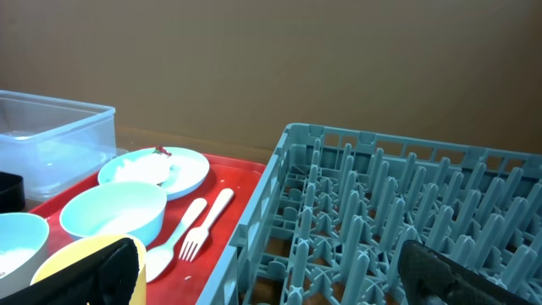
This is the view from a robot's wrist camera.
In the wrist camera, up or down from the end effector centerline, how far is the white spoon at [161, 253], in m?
Down by 0.176 meters.
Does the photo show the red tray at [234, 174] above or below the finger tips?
Above.
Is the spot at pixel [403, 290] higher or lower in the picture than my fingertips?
Lower.
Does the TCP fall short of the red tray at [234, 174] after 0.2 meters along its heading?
Yes.
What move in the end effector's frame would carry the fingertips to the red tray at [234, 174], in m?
Left by 0.069 meters; down by 0.189 meters; forward by 0.394 meters.
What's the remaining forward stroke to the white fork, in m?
0.211 meters.
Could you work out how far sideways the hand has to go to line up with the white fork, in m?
Left by 0.093 meters.
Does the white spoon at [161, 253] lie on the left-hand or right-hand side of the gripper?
Left.
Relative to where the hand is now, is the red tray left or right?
Left.
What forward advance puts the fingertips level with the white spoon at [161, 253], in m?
0.175 meters.
